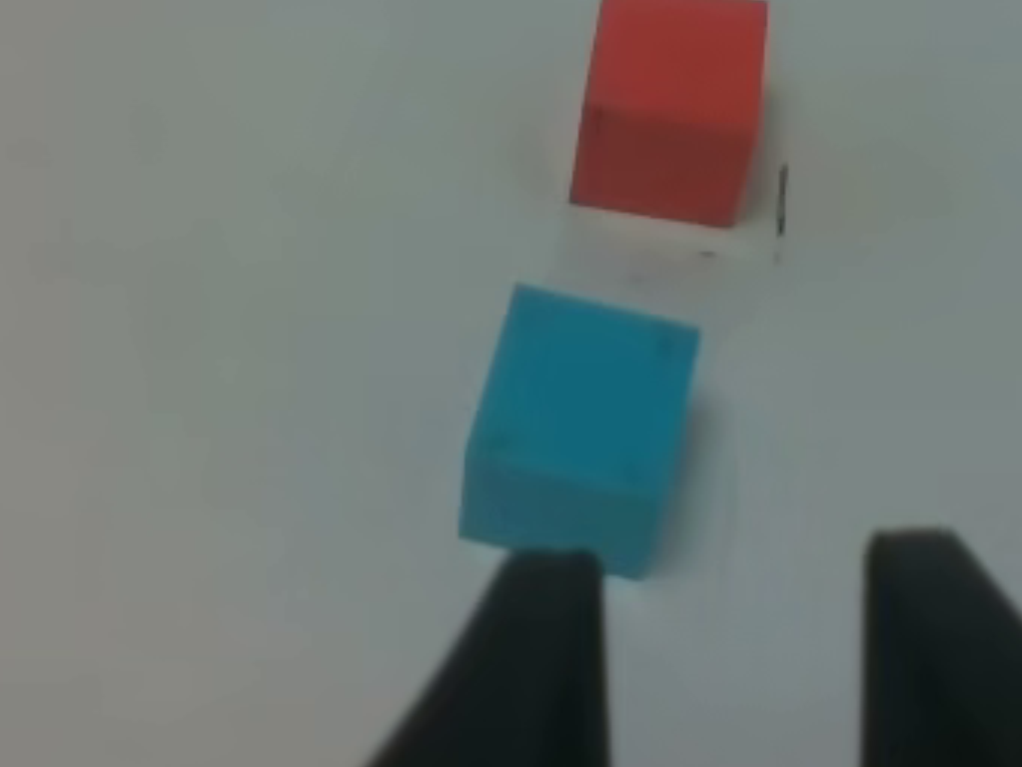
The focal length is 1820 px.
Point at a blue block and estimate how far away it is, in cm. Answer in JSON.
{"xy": [579, 426], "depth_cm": 35.8}
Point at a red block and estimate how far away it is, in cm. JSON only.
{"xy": [672, 100], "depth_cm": 40.6}
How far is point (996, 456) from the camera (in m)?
0.404
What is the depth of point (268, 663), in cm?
35.2
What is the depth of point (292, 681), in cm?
35.1
